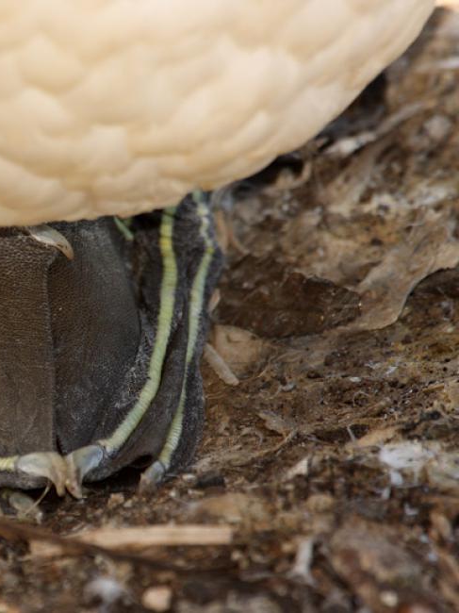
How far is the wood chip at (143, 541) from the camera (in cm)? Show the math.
Edges: (29, 546), (232, 532)
Actual size ≈ 5.0 cm
Size in the image = √((232 - 29)² + (546 - 532)²) = 203 px
Focal length ≈ 7030 px
Distance = focal length · actual size / size in the image = 7030 · 5.0 / 203 = 173.2 cm
